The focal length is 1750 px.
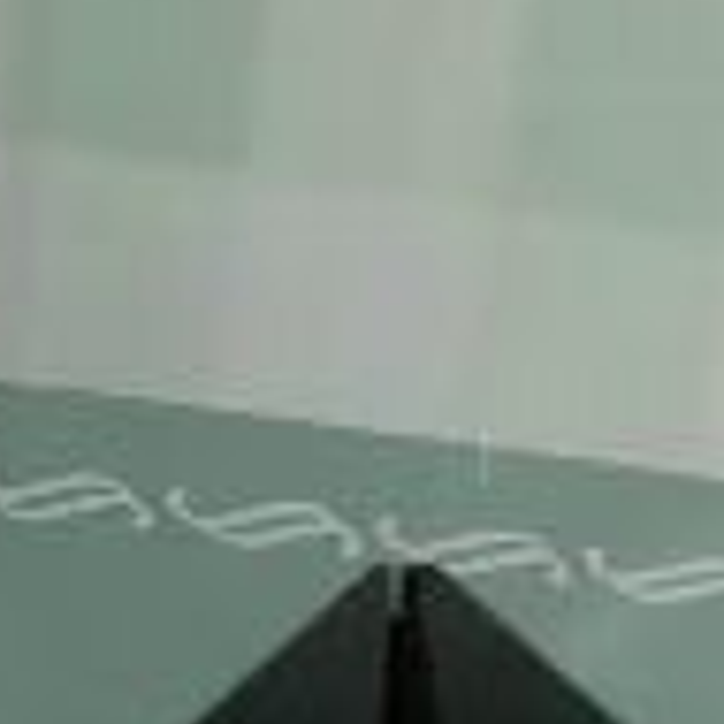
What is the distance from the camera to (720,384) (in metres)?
0.303

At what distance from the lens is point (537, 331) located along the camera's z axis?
0.983 ft

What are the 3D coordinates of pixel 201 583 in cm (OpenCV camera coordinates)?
(-2.9, 3.9, 31.4)

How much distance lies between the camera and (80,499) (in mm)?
310

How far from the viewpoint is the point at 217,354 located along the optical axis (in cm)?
30.1

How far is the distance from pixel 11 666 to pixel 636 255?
0.441 feet

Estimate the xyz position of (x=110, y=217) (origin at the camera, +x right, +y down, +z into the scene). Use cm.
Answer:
(-4.2, -2.4, 29.3)

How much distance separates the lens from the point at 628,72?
0.285 metres

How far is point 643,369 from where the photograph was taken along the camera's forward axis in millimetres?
302

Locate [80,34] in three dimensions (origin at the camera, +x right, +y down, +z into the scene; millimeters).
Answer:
(-46, -54, 284)

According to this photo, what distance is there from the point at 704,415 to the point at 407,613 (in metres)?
0.137

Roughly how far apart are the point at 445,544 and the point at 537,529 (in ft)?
0.054

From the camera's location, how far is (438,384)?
30.3 centimetres

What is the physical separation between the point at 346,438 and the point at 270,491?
0.055 feet

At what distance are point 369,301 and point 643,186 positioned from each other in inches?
1.98

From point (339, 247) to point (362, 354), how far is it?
0.76 inches

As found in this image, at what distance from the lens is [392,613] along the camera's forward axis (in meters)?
0.181

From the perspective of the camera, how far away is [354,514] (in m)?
0.310
